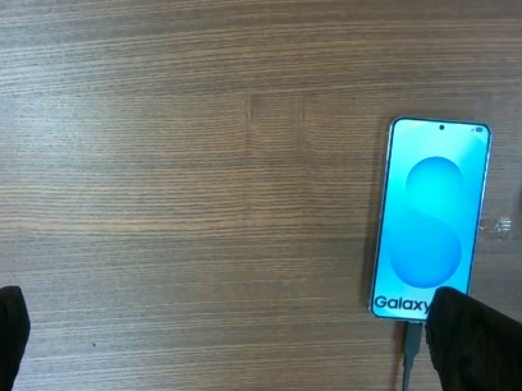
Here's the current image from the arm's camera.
How far should you strafe to line up with the phone at (438, 148)? A rough figure will do. Say it as you would aloud.

right by one hundred forty-three millimetres

With 400 millimetres more along my pointing direction, would I still be short of the phone at (438, 148)? Write 1 for yes and 0 for no.

0

